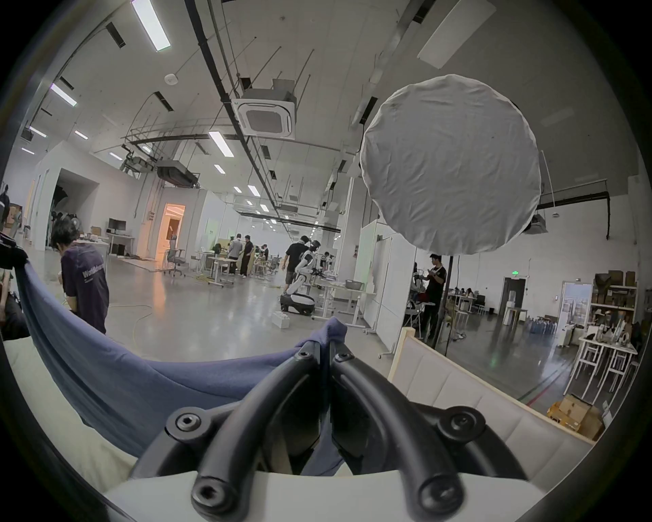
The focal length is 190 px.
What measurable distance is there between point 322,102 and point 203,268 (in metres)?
6.036

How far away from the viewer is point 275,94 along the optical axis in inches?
81.38

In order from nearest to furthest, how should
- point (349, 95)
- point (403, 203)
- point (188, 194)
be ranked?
point (403, 203)
point (349, 95)
point (188, 194)

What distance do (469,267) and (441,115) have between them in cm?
818.7

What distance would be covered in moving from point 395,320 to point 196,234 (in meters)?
6.433

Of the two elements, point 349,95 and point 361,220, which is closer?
point 349,95

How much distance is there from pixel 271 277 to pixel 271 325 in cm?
368.9

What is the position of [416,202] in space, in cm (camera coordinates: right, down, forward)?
(40.2, -26.4, 77.8)

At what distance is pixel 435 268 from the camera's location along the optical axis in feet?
11.411

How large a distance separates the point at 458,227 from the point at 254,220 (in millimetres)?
6664

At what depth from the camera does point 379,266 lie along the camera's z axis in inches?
140.87

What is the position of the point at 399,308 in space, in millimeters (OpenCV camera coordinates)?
(975, 627, 2405)

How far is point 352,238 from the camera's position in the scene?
567.3cm

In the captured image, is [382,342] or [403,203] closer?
[403,203]

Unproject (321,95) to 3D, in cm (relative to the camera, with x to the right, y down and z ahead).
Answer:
(-11.7, -389.5, 342.9)

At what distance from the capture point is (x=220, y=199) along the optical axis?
6305 mm

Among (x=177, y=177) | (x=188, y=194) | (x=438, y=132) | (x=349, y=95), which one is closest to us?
(x=438, y=132)

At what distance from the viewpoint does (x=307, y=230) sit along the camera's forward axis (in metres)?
6.666

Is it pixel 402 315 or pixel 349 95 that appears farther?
pixel 349 95

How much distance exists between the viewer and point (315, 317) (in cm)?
357.7

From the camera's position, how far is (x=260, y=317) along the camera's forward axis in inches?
120.87

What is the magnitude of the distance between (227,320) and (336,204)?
17.364ft

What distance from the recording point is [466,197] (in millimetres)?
627
